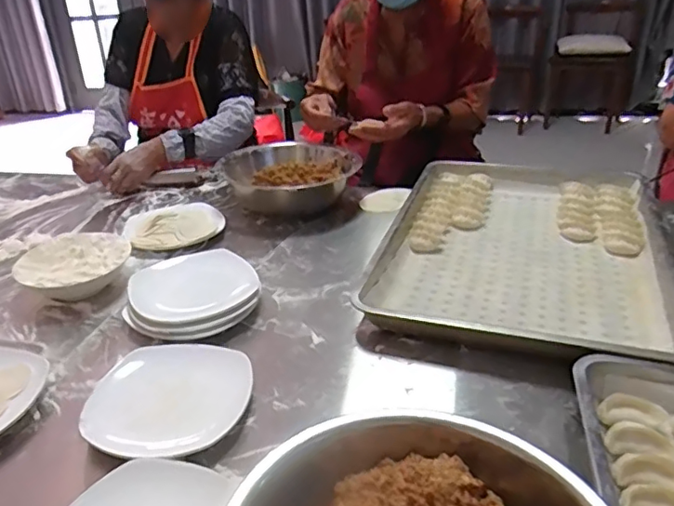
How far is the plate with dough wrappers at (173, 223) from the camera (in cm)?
104.0
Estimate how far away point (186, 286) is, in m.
0.801
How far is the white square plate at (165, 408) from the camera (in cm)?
64.0
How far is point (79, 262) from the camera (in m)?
0.866
